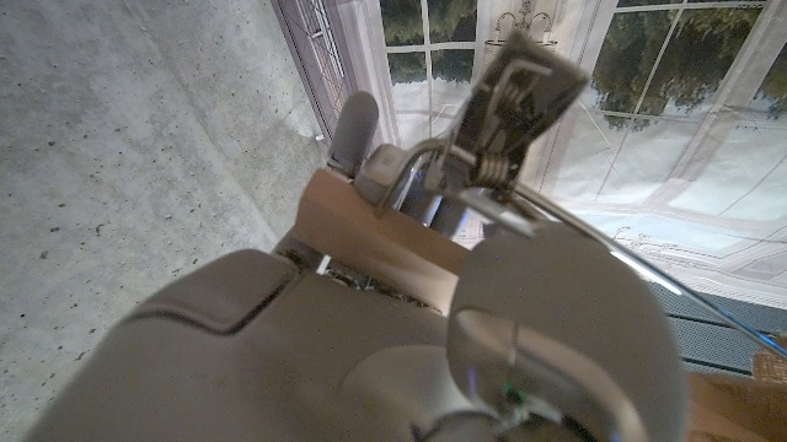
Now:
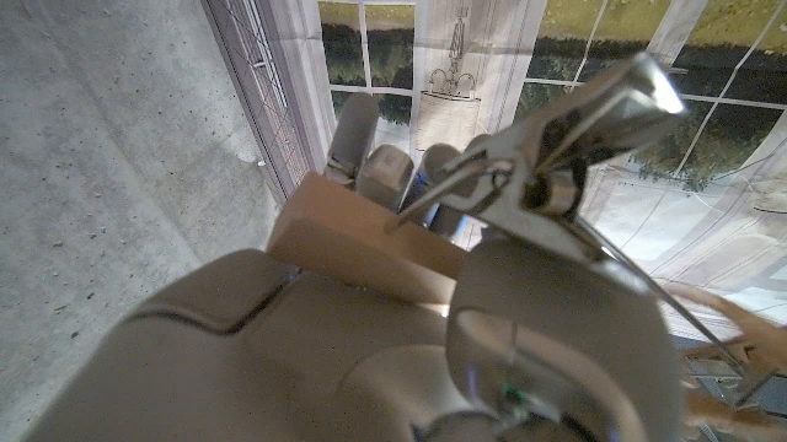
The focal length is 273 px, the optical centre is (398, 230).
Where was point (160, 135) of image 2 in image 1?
[234, 116]
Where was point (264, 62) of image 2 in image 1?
[322, 31]
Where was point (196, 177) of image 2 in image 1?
[265, 154]
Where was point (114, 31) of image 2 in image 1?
[193, 18]
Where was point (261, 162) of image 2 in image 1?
[319, 136]
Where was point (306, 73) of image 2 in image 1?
[362, 37]
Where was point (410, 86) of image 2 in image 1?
[472, 37]
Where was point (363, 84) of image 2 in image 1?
[421, 41]
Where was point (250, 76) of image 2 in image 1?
[309, 48]
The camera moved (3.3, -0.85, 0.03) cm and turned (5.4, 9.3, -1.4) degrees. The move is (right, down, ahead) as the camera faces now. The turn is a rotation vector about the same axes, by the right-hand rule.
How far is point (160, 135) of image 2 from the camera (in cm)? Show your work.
Match in image 1: (234, 116)
Lens distortion: small, but non-square pixels can throw off triangulation
Depth by eye: about 52.3 cm
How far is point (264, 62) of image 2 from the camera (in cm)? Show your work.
Match in image 1: (322, 31)
Lens distortion: small, but non-square pixels can throw off triangulation
Depth by eye: about 51.6 cm
